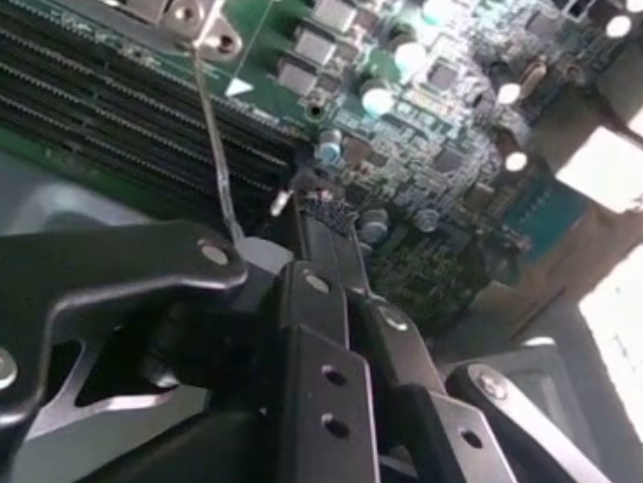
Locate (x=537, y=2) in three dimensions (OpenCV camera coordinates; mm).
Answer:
(56, -63, 189)

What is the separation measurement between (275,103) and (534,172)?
8.1 centimetres

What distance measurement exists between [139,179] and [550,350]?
133 mm

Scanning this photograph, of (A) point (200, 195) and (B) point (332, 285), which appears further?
(A) point (200, 195)

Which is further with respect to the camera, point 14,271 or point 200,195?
point 200,195

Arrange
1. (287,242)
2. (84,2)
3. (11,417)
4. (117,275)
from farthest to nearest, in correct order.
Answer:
(84,2) > (287,242) > (117,275) > (11,417)

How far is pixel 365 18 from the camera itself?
0.189 metres

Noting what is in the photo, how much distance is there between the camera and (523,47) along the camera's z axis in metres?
0.196

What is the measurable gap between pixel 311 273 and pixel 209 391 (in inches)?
1.13

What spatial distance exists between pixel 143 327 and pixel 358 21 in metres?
0.118

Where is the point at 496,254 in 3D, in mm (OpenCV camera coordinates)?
(55, 4, 223)

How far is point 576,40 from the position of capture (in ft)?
0.639

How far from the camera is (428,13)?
7.20 inches

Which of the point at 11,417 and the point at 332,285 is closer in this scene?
the point at 11,417

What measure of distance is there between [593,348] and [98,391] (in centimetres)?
13.6

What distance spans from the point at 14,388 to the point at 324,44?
140mm

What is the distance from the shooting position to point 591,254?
202mm

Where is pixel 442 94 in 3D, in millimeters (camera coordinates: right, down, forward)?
(34, -42, 203)

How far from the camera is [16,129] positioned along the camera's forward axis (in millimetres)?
206

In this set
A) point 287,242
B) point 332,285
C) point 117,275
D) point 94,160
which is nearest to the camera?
point 117,275

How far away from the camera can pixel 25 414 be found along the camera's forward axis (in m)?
0.068

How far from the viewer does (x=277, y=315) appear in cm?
10.8

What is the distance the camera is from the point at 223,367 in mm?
110
